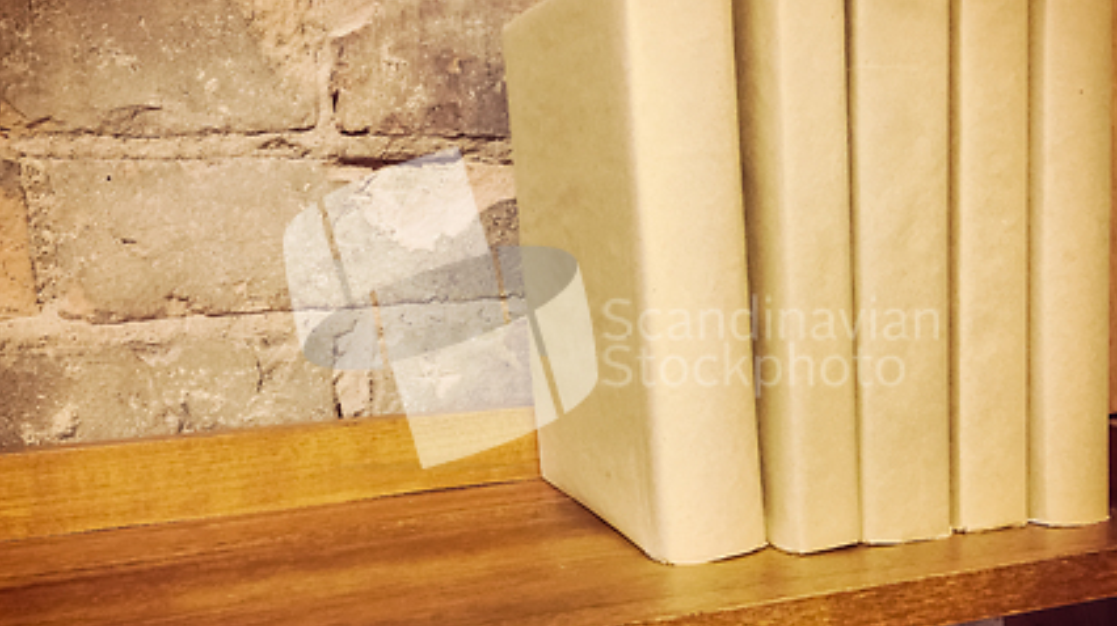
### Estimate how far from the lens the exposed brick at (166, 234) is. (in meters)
approx. 0.522 meters

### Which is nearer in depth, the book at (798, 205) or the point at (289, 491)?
the book at (798, 205)

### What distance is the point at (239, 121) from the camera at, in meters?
approx. 0.528 meters

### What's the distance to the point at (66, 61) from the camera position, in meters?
approx. 0.506 meters

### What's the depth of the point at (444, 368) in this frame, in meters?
approx. 0.569 meters

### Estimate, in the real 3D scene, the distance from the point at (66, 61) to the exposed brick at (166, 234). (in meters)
approx. 0.090 meters

